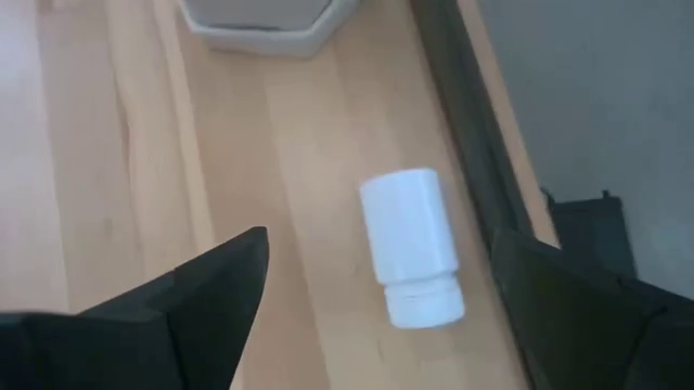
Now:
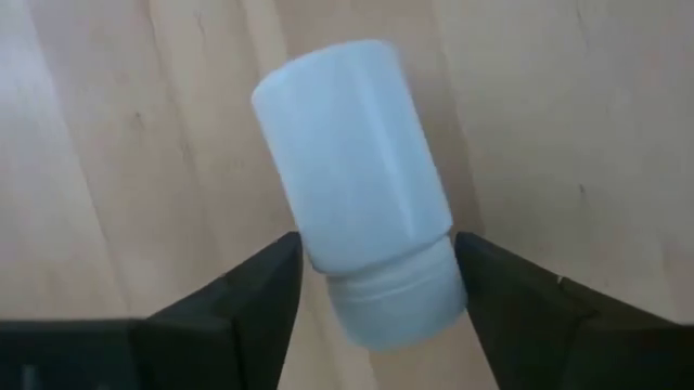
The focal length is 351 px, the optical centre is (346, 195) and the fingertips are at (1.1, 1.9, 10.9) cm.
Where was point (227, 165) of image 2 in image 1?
[163, 255]
